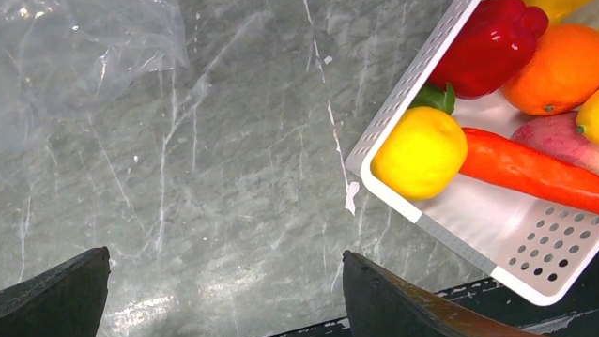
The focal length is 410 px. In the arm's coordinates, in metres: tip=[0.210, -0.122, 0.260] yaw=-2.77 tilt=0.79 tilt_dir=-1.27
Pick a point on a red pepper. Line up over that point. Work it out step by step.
Red pepper: pixel (492, 48)
Spot straight below the gripper: (217, 201)
Error right in the image ≈ 0.211 m
Error up in the image ≈ 0.127 m
Image right, in the arm's axes = (cos(yaw), sin(yaw)) = (cos(-2.77), sin(-2.77)) = (-0.932, -0.363)
Image up, in the arm's axes = (-sin(yaw), cos(yaw)) = (0.363, -0.932)
Move = error right × image right + error up × image up = 0.211 × (-0.932, -0.363) + 0.127 × (0.363, -0.932) = (-0.151, -0.195) m
Goal = tip + move = (0.210, -0.122) + (-0.151, -0.195) = (0.059, -0.317) m
Distance to move = √((-0.151)² + (-0.195)²) = 0.247 m
Lined up to begin with (within 0.02 m)? 0.247 ≥ 0.02, so no
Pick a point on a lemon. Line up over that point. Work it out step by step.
Lemon: pixel (420, 156)
Spot straight below the gripper: (217, 201)
Error right in the image ≈ 0.158 m
Error up in the image ≈ 0.044 m
Image right, in the arm's axes = (cos(yaw), sin(yaw)) = (cos(-2.77), sin(-2.77)) = (-0.932, -0.363)
Image up, in the arm's axes = (-sin(yaw), cos(yaw)) = (0.363, -0.932)
Move = error right × image right + error up × image up = 0.158 × (-0.932, -0.363) + 0.044 × (0.363, -0.932) = (-0.131, -0.098) m
Goal = tip + move = (0.210, -0.122) + (-0.131, -0.098) = (0.079, -0.220) m
Distance to move = √((-0.131)² + (-0.098)²) = 0.164 m
Lined up to begin with (within 0.02 m)? 0.164 ≥ 0.02, so no
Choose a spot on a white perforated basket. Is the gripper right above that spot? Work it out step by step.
White perforated basket: pixel (530, 240)
Spot straight below the gripper: (217, 201)
Error right in the image ≈ 0.304 m
Error up in the image ≈ -0.034 m
Image right, in the arm's axes = (cos(yaw), sin(yaw)) = (cos(-2.77), sin(-2.77)) = (-0.932, -0.363)
Image up, in the arm's axes = (-sin(yaw), cos(yaw)) = (0.363, -0.932)
Move = error right × image right + error up × image up = 0.304 × (-0.932, -0.363) + (-0.034) × (0.363, -0.932) = (-0.296, -0.079) m
Goal = tip + move = (0.210, -0.122) + (-0.296, -0.079) = (-0.086, -0.201) m
Distance to move = √((-0.296)² + (-0.079)²) = 0.306 m
Lined up (within 0.02 m)? 0.306 ≥ 0.02, so no
